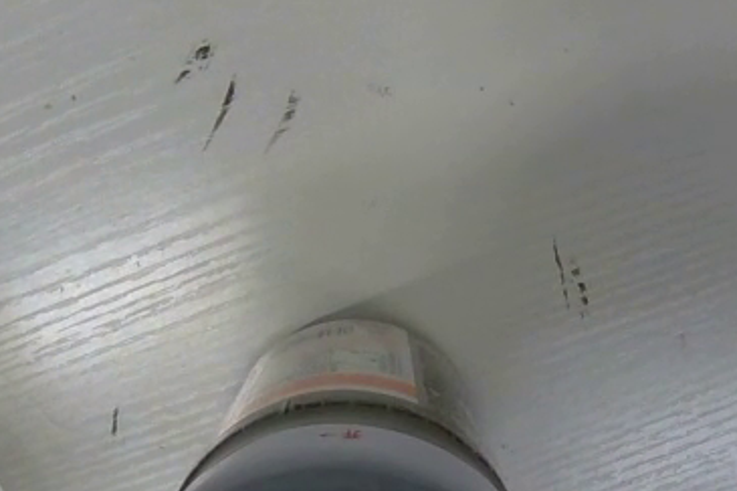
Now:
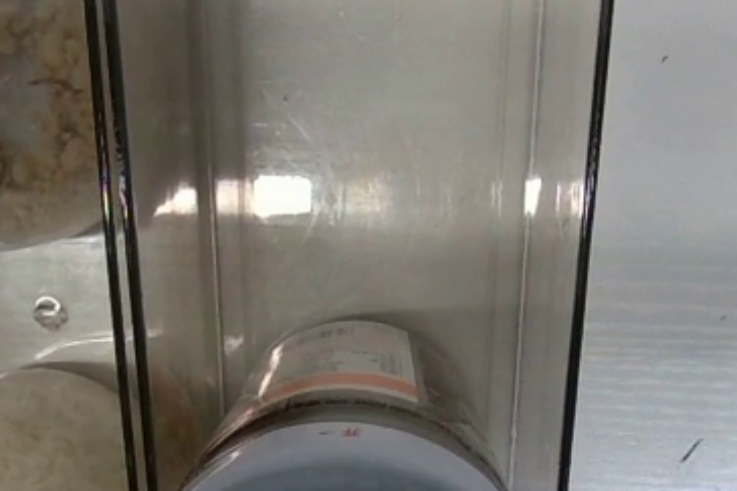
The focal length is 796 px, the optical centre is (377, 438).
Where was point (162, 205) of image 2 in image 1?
out of view
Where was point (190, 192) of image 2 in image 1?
out of view
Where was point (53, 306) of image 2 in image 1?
out of view
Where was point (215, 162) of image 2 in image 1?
out of view
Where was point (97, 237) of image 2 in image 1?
out of view
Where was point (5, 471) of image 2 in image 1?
out of view
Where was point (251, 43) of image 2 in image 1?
out of view
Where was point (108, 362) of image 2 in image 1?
out of view
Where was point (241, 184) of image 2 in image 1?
out of view
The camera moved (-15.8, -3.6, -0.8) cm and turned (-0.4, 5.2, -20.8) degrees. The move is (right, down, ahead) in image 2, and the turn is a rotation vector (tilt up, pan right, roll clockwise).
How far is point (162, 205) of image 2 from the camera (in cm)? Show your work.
In image 1: out of view, so can't triangulate
Depth by eye ≈ 18.6 cm
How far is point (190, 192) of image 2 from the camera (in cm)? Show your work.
In image 1: out of view, so can't triangulate
Depth by eye ≈ 18.5 cm
